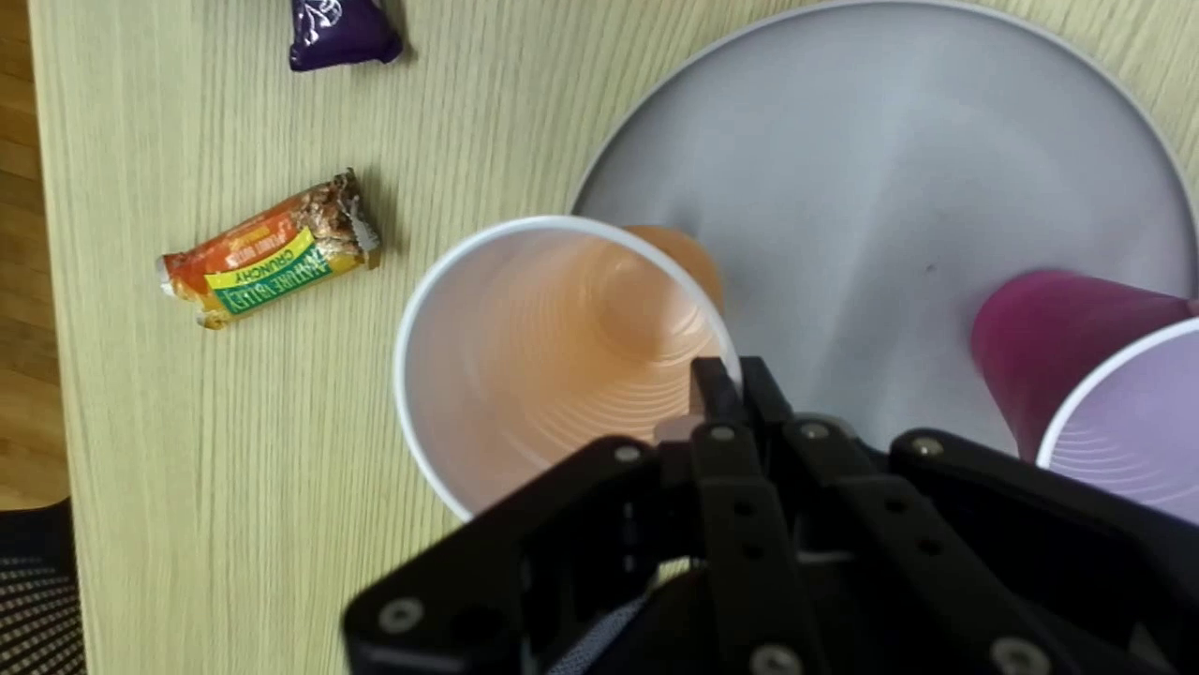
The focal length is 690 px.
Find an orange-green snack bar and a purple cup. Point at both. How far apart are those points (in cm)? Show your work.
Orange-green snack bar: pixel (272, 252), depth ≈ 33.4 cm
Purple cup: pixel (1050, 347), depth ≈ 20.2 cm
Offset in the image plane ≈ 29.6 cm
Depth offset = 33.4 - 20.2 = 13.2 cm
Total distance = sqrt(offset in the image plane^2 + depth offset^2) = sqrt(29.6^2 + 13.2^2) = 32.4 cm
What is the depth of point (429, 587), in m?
0.09
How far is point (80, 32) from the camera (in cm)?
35.0
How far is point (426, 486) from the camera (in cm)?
38.3
